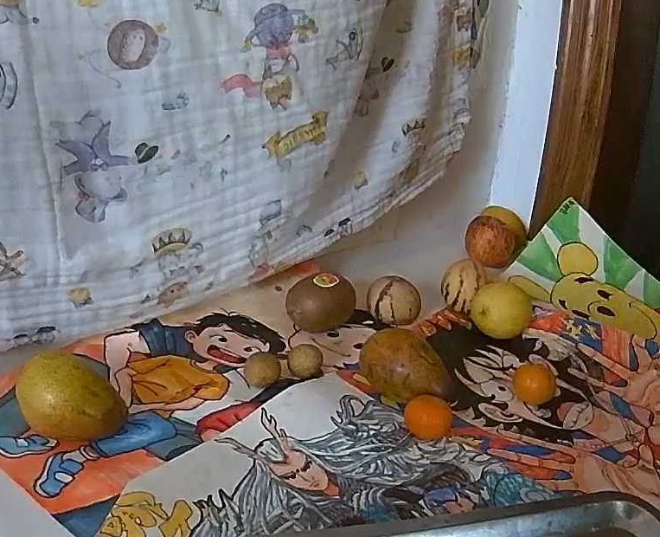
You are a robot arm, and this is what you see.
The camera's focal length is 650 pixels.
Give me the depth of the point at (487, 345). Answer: 591 mm
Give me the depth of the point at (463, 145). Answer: 813 mm
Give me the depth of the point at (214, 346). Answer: 513 mm
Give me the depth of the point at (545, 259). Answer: 794 mm
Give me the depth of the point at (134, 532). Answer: 304 mm
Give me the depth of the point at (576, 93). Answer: 778 mm
